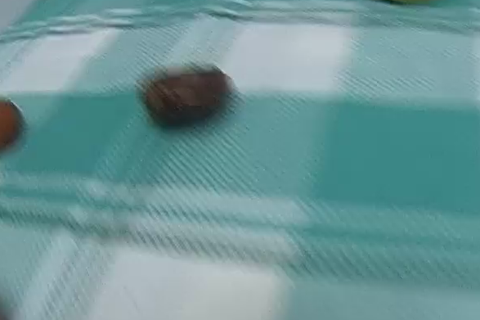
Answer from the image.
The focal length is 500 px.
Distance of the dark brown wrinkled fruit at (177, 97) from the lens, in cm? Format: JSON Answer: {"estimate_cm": 21.9}
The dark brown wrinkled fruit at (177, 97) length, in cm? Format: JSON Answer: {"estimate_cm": 4.1}
